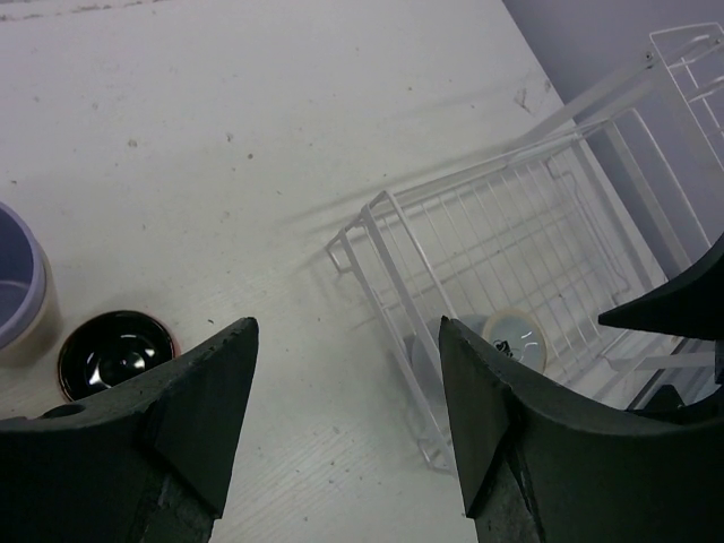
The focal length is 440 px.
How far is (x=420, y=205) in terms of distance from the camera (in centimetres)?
53.2

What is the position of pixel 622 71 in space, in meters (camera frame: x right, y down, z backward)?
(0.223, -0.179, -0.384)

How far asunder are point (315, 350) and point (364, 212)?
0.474 feet

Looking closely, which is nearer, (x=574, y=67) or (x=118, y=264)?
(x=118, y=264)

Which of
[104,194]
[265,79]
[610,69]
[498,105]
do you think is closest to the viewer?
[104,194]

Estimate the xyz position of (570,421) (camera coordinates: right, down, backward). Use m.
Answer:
(0.031, 0.023, -0.068)

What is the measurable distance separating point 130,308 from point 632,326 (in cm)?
41.2

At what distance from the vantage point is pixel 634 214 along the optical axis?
2.430 feet

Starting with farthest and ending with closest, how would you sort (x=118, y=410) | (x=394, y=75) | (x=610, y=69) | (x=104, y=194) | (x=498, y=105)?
(x=610, y=69) > (x=498, y=105) > (x=394, y=75) > (x=104, y=194) > (x=118, y=410)

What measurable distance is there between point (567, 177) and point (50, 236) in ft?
2.14

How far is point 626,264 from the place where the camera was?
671 mm

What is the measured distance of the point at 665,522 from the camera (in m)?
0.04

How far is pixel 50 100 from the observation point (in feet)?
1.26

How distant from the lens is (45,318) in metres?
0.29

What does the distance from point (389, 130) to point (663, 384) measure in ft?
1.73

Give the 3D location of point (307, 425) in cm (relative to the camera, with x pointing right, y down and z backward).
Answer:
(-5.7, 13.8, -40.4)

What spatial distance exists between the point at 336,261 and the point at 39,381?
0.27 meters

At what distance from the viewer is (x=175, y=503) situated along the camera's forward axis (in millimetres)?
92

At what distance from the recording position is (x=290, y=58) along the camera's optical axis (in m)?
0.51

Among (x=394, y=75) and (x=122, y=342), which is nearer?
(x=122, y=342)

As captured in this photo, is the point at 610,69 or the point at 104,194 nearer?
the point at 104,194

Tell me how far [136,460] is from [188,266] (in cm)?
34.8

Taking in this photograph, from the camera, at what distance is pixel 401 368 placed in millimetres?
460
